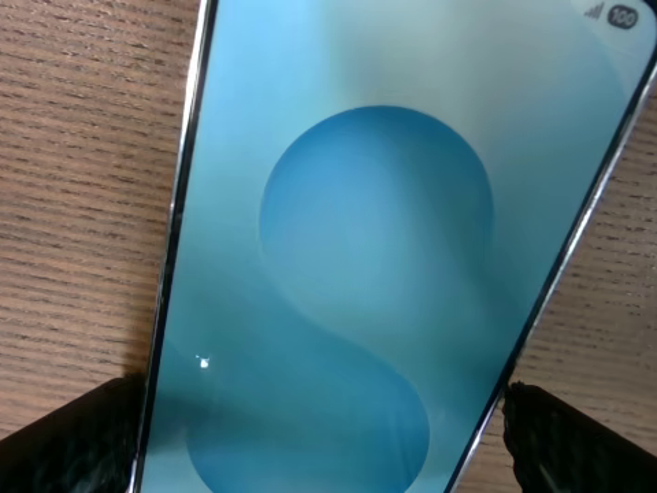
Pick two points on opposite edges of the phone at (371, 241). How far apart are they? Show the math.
Actual span ≈ 7.7 cm
Endpoints: (171, 214), (561, 268)
Span in the image = √((561 - 171)² + (268 - 214)²) = 394 px
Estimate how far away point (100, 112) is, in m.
0.080
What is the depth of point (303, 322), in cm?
8.7
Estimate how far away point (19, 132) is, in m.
0.080
